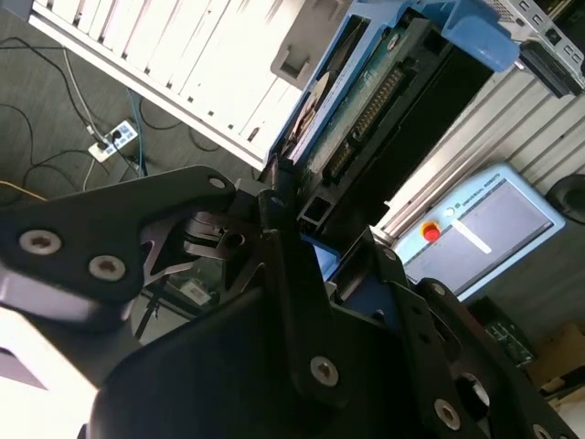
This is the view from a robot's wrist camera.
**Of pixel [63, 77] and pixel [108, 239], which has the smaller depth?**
pixel [108, 239]

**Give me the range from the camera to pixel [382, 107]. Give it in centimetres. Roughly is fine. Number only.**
11

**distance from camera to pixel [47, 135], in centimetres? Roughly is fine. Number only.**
153

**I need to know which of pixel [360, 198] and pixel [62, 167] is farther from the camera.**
pixel [62, 167]

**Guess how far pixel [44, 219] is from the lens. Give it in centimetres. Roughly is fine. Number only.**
7

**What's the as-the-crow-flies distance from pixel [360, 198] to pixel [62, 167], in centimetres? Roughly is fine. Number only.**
182

